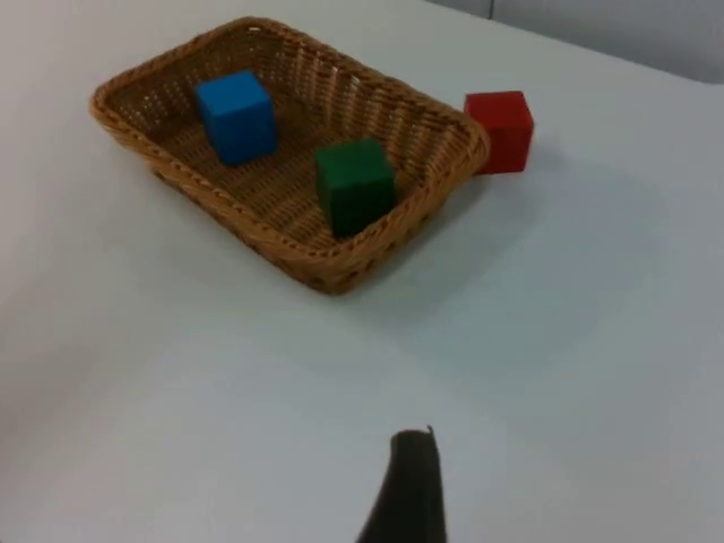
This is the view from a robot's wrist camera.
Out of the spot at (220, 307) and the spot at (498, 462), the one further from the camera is the spot at (220, 307).
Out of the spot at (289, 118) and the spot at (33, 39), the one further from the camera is the spot at (33, 39).
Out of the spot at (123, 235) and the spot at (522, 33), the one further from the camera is the spot at (522, 33).
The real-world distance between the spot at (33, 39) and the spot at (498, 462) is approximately 66 cm.
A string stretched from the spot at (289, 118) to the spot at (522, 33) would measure 29 cm.
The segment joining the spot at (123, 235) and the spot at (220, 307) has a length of 11 cm.
